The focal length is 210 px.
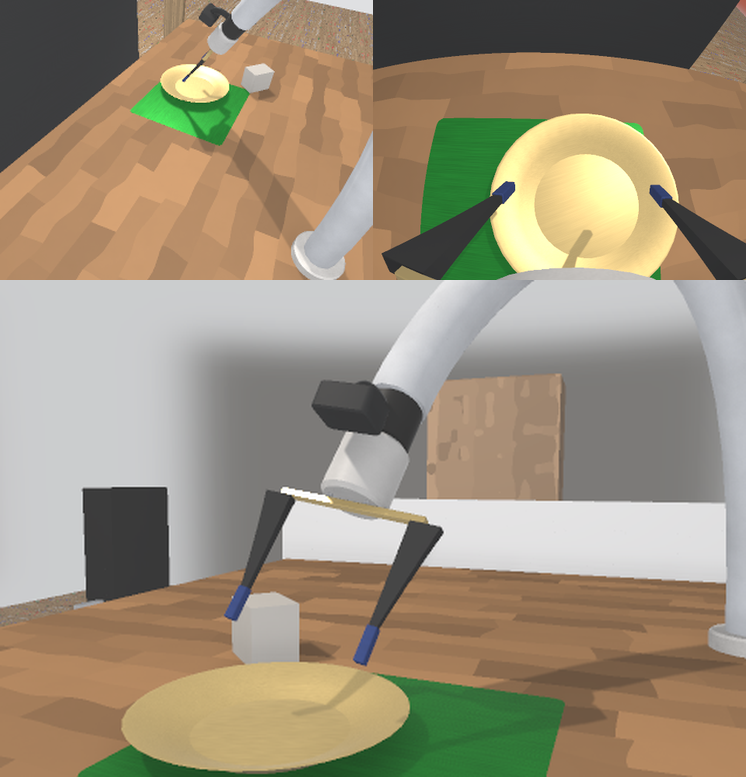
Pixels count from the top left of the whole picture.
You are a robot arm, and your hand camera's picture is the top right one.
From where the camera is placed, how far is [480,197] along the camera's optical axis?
0.733ft

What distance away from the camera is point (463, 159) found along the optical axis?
24.0 cm

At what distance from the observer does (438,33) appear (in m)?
0.53

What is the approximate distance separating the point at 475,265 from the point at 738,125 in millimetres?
481

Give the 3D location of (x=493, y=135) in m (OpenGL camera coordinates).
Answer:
(-0.083, 0.005, -0.256)

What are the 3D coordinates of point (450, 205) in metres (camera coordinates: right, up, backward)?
(-0.128, -0.074, -0.216)

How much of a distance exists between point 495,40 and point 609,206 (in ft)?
1.96

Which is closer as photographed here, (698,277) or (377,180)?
(698,277)

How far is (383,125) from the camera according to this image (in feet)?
0.82

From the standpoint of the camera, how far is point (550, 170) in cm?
23.9

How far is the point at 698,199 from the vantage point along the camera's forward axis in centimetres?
23.6

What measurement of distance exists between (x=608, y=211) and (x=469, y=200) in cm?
16.0

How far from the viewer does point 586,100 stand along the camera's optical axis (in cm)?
28.9

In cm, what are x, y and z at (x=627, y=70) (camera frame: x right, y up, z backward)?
(11.1, 11.6, -32.3)

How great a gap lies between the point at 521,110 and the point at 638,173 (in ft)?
0.56

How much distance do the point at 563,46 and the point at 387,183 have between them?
1.976ft

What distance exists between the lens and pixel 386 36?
48.8 cm

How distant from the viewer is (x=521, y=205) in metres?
0.21

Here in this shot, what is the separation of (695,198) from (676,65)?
0.64 metres
